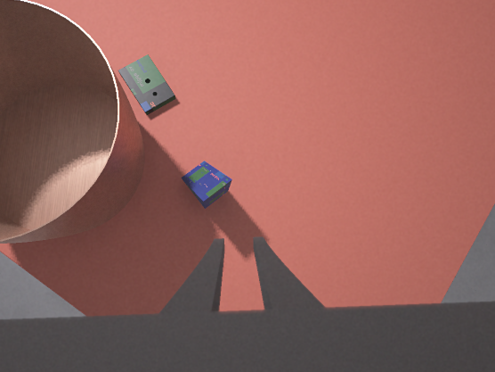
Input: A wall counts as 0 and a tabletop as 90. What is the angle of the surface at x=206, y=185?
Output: 35°
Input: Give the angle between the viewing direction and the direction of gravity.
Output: 13°
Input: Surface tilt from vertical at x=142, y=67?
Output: 90°
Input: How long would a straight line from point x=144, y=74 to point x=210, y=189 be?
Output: 22 centimeters
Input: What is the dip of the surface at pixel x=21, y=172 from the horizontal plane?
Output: 0°
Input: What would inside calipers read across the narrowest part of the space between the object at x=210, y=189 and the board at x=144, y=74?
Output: 10 centimeters
